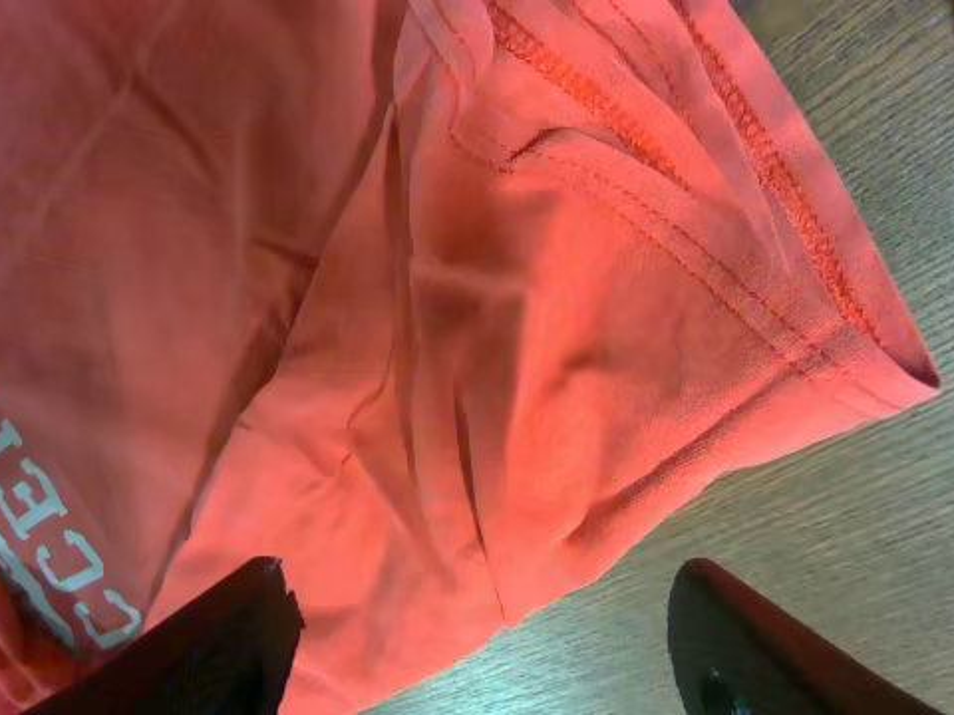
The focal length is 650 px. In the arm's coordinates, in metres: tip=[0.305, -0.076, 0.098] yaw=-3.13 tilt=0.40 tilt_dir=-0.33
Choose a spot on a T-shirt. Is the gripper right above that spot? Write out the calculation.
T-shirt: at (354, 286)
Where the gripper would land: (600, 403)
Gap right in the picture ≈ -0.080 m
Gap up in the picture ≈ 0.023 m
Picture right, in the arm's axes = (cos(yaw), sin(yaw)) = (cos(-3.13), sin(-3.13)) = (-1.000, -0.012)
Picture up, in the arm's axes = (-sin(yaw), cos(yaw)) = (0.012, -1.000)
Move = gap right · picture right + gap up · picture up = -0.080 · (-1.000, -0.012) + 0.023 · (0.012, -1.000) = (0.080, -0.022) m
New position = tip + move = (0.305, -0.076) + (0.080, -0.022) = (0.385, -0.098) m
Length of the move = √(0.080² + (-0.022)²) = 0.083 m
Lined up (within 0.02 m)? 0.083 ≥ 0.02, so no
